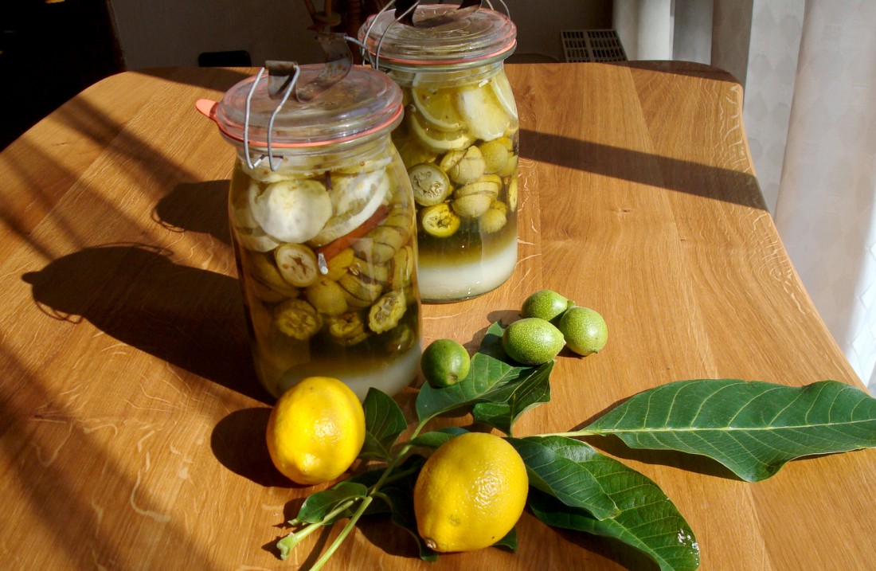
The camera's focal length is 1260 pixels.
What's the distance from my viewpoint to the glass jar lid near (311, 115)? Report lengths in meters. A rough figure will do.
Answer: about 0.73 m
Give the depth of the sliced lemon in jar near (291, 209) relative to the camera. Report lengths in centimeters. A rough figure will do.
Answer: about 75 cm
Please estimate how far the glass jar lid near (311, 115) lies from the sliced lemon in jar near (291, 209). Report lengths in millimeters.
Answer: about 59 mm
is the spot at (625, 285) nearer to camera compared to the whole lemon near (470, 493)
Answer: no
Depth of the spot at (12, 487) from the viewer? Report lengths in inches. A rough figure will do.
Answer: about 31 in
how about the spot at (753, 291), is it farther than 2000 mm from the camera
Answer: no
